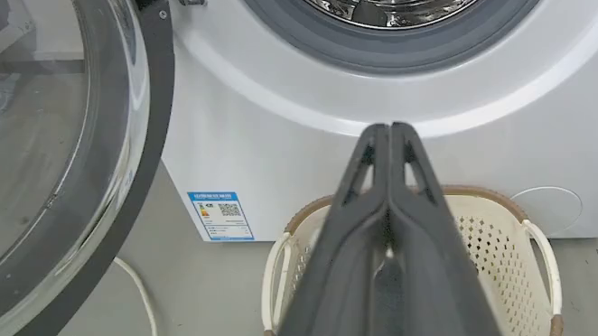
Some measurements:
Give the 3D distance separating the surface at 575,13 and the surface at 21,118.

Roughly 47.9 cm in a straight line.

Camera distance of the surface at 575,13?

The camera is 37.4 cm from the surface at 575,13.

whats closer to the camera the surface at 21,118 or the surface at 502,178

The surface at 21,118, by the look of it.

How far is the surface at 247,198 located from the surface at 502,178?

My estimate is 33.9 cm.

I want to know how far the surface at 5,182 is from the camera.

The depth is 36.6 cm.

